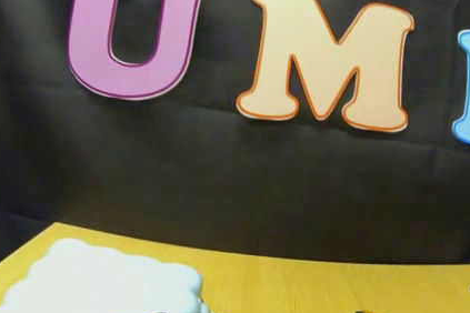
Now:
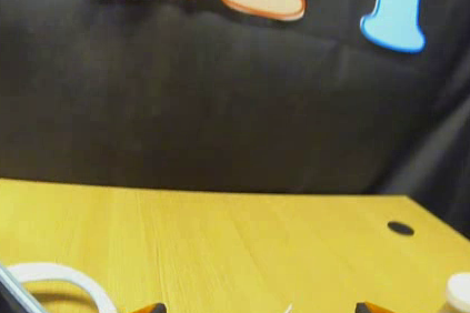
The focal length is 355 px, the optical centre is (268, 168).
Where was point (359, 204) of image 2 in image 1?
[449, 272]
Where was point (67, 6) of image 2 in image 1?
[229, 123]
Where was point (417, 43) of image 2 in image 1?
out of view
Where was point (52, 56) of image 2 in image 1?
[219, 160]
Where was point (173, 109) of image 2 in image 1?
[310, 201]
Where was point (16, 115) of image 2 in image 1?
[188, 201]
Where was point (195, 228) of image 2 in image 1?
[322, 289]
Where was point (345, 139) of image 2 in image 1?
[441, 220]
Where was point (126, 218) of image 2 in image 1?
[272, 280]
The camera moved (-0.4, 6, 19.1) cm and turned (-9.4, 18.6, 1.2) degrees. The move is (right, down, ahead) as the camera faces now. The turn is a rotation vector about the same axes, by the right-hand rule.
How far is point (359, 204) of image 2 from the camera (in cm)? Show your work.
Same point in image 1: (449, 272)
Lens distortion: too large to triangulate
Depth ≈ 69.1 cm
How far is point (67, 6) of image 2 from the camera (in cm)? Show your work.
Same point in image 1: (229, 123)
Lens distortion: too large to triangulate
Depth ≈ 38.2 cm
